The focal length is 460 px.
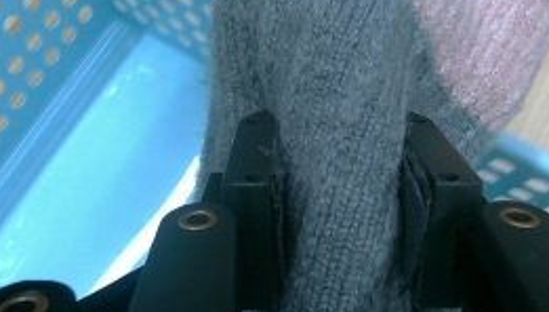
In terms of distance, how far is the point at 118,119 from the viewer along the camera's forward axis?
0.27 meters

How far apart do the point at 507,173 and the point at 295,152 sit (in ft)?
0.42

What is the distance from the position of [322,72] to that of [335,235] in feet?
0.11

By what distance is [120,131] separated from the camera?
266 mm

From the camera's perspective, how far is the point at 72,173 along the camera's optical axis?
0.862 ft

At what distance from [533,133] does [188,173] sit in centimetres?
19.0

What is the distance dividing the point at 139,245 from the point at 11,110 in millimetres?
99

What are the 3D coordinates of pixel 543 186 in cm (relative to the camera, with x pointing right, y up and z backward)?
(10.8, -1.2, -17.6)

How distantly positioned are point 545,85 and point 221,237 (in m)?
0.24

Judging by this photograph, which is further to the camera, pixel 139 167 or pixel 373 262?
pixel 139 167

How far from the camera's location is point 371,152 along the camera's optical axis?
0.289 feet

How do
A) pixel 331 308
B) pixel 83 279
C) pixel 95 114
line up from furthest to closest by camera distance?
pixel 95 114
pixel 83 279
pixel 331 308

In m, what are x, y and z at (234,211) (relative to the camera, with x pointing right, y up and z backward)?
(-0.007, -0.010, -0.081)

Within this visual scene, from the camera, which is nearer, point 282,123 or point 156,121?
point 282,123

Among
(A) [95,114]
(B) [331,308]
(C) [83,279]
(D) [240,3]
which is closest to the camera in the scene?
(B) [331,308]

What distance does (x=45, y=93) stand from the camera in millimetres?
261

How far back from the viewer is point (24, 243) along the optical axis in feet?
0.84

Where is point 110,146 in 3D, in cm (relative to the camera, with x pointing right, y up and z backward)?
(-9.2, 0.5, -26.4)

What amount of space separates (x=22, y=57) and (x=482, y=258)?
0.24m

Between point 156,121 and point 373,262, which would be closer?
point 373,262

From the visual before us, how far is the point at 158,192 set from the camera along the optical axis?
0.832 ft

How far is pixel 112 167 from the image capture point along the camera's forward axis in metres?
0.26

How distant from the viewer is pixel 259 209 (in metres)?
0.08
